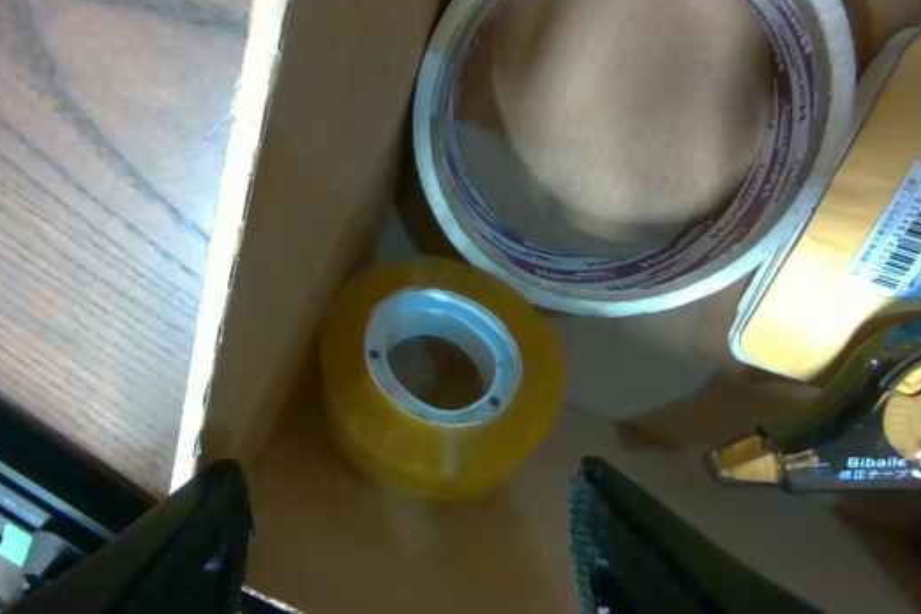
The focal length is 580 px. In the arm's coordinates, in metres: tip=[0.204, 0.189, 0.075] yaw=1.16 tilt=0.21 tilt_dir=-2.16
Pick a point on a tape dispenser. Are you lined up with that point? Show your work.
Tape dispenser: pixel (888, 360)
Spot straight below the gripper: (435, 403)
Error right in the image ≈ 0.096 m
Error up in the image ≈ 0.008 m
Image right, in the arm's axes = (cos(yaw), sin(yaw)) = (cos(1.16), sin(1.16)) = (0.399, 0.917)
Image up, in the arm's axes = (-sin(yaw), cos(yaw)) = (-0.917, 0.399)
Move = error right × image right + error up × image up = 0.096 × (0.399, 0.917) + 0.008 × (-0.917, 0.399) = (0.031, 0.091) m
New position = tip + move = (0.204, 0.189) + (0.031, 0.091) = (0.235, 0.280) m
Distance to move = √(0.031² + 0.091²) = 0.096 m
Lined up (within 0.02 m)? 0.096 ≥ 0.02, so no
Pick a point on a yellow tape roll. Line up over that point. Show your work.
Yellow tape roll: pixel (445, 376)
Spot straight below the gripper: (435, 403)
Error right in the image ≈ -0.001 m
Error up in the image ≈ -0.009 m (measured in the arm's xy plane; from this camera angle, the point appears above the landing spot)
Image right, in the arm's axes = (cos(yaw), sin(yaw)) = (cos(1.16), sin(1.16)) = (0.399, 0.917)
Image up, in the arm's axes = (-sin(yaw), cos(yaw)) = (-0.917, 0.399)
Move = error right × image right + error up × image up = -0.001 × (0.399, 0.917) + (-0.009) × (-0.917, 0.399) = (0.008, -0.005) m
New position = tip + move = (0.204, 0.189) + (0.008, -0.005) = (0.212, 0.184) m
Distance to move = √(0.008² + (-0.005)²) = 0.009 m
Lined up already (within 0.02 m)? 0.009 < 0.02, so yes
